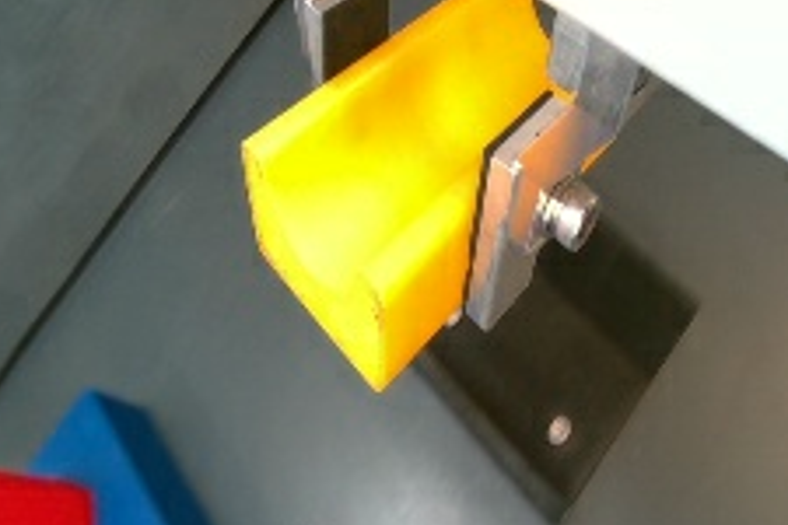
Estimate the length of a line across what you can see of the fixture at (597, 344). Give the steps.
Physical size: about 11.0 cm
Endpoints: (482, 443), (671, 282)
Size in the image = sqrt((671 - 482)^2 + (443 - 282)^2) = 248 px
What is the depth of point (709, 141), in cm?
30.9
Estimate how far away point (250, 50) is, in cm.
40.8
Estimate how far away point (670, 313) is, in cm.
26.4
